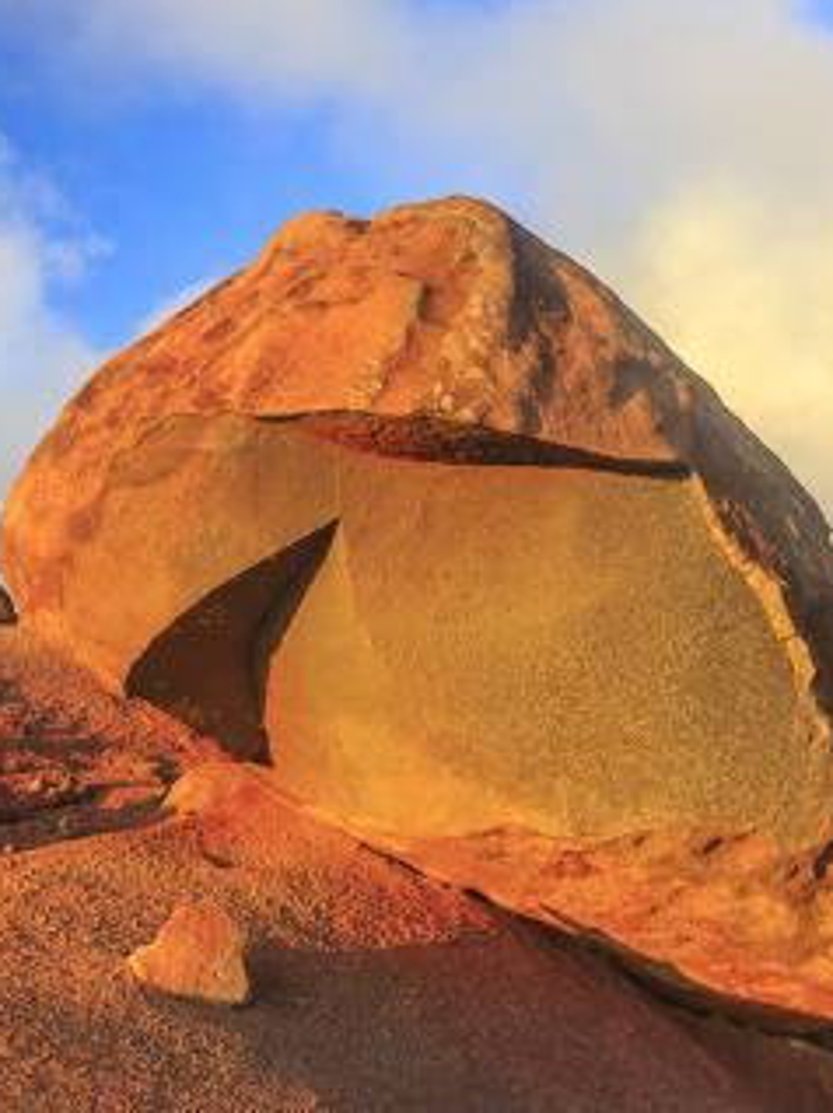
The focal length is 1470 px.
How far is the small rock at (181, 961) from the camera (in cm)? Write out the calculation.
Opposite edges: (124, 961), (250, 961)
Real span ~ 32.2 cm
Apparent span = 250 - 124 = 126 px
Depth = focal length * real span / apparent span = 1470 * 32.2 / 126 = 375.7 cm
